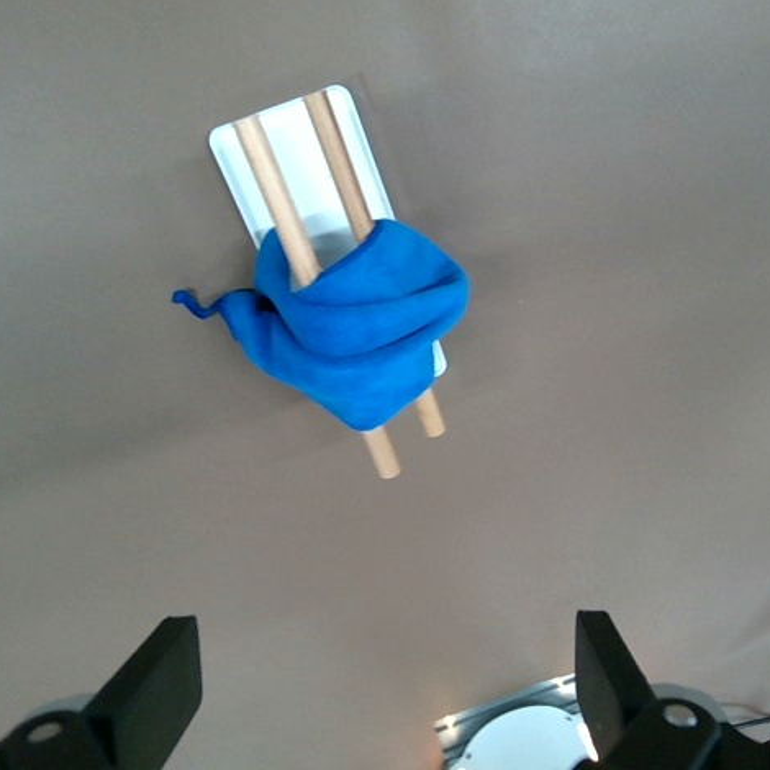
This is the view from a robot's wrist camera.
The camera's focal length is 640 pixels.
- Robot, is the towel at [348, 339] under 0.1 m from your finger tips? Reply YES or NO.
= NO
